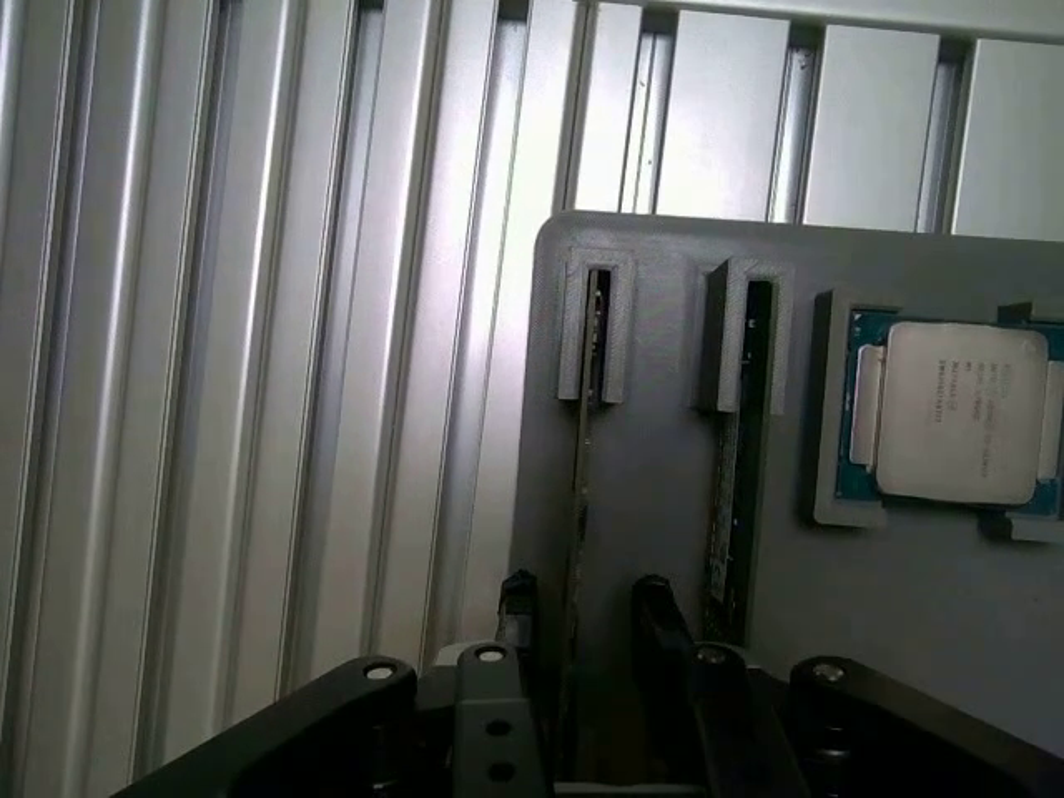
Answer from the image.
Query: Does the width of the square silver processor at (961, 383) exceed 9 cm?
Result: no
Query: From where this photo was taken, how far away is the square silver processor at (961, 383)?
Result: 15.2 cm
